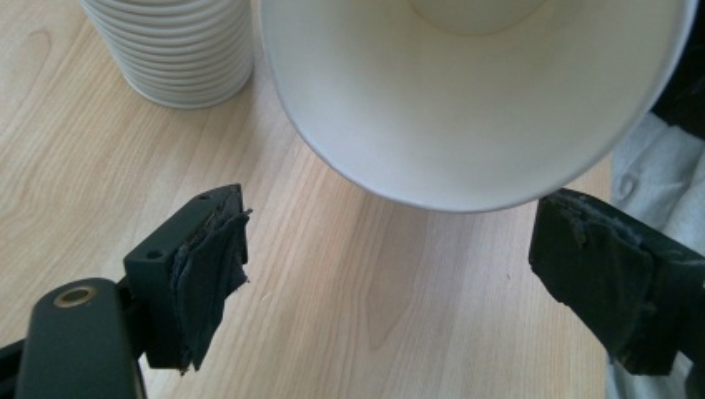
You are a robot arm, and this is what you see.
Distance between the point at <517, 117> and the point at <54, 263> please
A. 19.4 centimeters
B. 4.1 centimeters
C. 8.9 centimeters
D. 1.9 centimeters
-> A.
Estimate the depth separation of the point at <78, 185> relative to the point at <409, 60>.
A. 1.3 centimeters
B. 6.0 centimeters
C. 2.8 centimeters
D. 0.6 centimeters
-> B.
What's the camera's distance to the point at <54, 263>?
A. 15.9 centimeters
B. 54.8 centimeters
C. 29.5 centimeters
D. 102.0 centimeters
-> A.
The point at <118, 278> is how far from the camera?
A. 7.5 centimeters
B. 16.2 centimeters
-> B.
